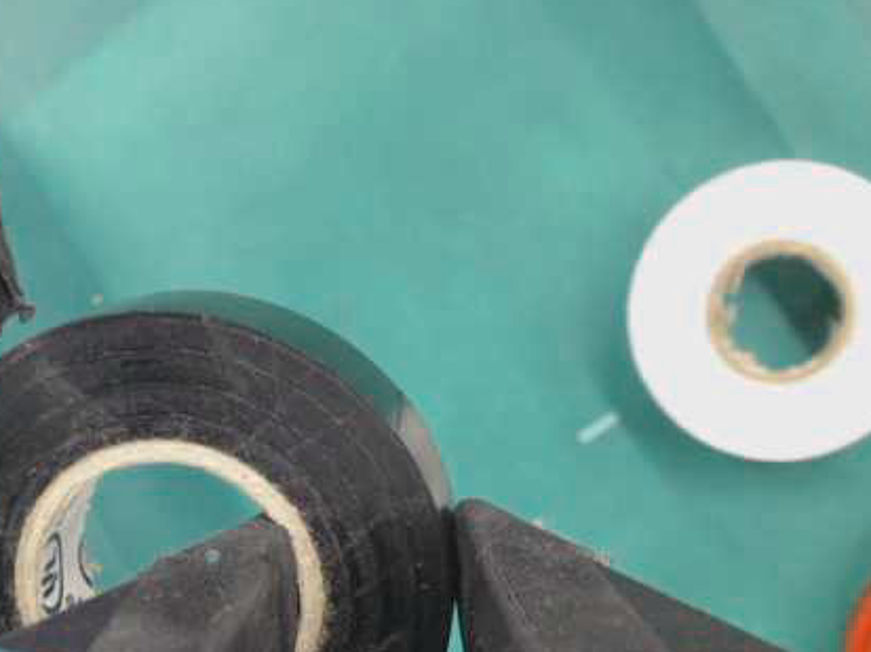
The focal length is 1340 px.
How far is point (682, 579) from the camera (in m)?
0.384
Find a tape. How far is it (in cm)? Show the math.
Location: (817, 212)
Opposite edges: (783, 161), (783, 461)
Size in pixels = 461 - 161 = 300 px
Actual size ~ 7.8 cm
Distance = focal length * actual size / size in pixels = 1340 * 7.8 / 300 = 34.8 cm
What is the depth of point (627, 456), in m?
0.386
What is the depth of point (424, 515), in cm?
15.3
